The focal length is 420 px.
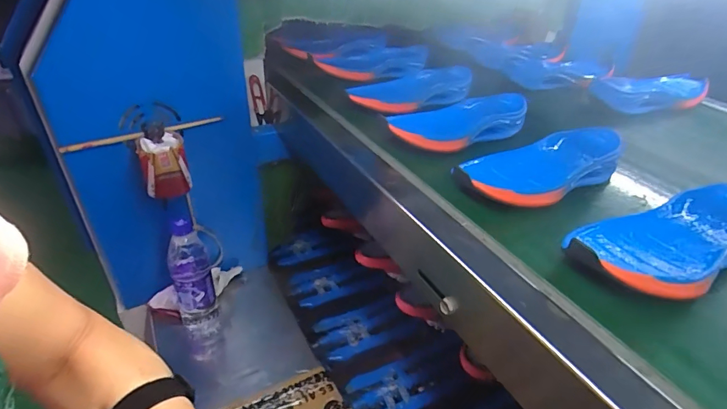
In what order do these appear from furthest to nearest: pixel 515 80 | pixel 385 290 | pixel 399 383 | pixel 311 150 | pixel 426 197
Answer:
pixel 385 290
pixel 515 80
pixel 399 383
pixel 311 150
pixel 426 197

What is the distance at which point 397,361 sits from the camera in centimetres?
73.7

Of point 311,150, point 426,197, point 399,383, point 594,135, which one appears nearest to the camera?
point 426,197

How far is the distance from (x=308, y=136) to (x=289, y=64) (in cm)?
26.3

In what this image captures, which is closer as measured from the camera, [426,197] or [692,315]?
[692,315]

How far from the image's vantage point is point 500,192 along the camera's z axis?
0.430m

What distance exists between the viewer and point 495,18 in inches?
37.77

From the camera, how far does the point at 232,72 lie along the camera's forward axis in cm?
71.1

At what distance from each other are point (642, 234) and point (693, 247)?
0.040 m

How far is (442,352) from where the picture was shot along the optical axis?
744mm

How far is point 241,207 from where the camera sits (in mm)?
851

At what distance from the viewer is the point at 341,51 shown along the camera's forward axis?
0.855 m

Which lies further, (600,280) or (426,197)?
(426,197)

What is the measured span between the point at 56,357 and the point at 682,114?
34.47 inches

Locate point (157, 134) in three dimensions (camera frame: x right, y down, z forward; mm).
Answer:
(-316, -108, 651)

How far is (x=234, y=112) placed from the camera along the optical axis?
0.764 meters

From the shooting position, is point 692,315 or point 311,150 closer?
point 692,315

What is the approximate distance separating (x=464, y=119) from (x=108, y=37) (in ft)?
2.173

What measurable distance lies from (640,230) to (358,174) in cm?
29.7

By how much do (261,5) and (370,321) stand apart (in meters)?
0.592

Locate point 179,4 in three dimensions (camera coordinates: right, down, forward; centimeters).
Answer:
(-29.3, -31.8, 67.4)

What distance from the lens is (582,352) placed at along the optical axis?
0.299m

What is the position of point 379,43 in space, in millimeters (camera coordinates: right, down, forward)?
(32, -317, 833)
